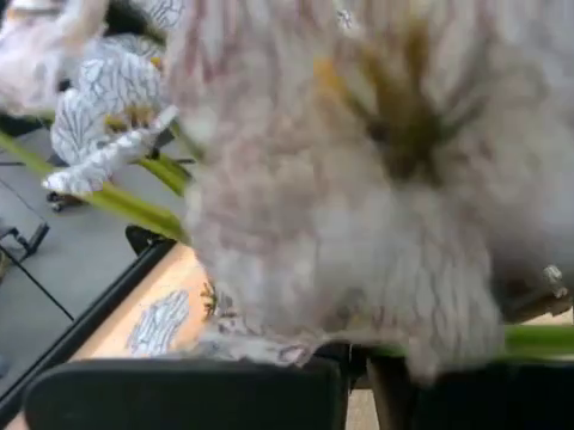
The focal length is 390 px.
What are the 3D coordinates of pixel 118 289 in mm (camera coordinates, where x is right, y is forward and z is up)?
(-216, 515, -97)

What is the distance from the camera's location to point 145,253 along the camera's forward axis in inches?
22.27

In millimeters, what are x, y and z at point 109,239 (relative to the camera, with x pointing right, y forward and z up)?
(-1057, 2396, -147)

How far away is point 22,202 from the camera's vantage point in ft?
10.211

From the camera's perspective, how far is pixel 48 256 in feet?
7.934

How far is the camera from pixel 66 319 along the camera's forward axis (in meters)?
1.900

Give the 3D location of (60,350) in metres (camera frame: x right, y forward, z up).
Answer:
(-0.253, 0.450, -0.152)

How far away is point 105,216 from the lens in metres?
2.650

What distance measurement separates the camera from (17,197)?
3220mm

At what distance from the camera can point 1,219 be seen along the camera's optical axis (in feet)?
9.606

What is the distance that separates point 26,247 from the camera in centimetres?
254.1

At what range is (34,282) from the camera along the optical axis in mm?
2246
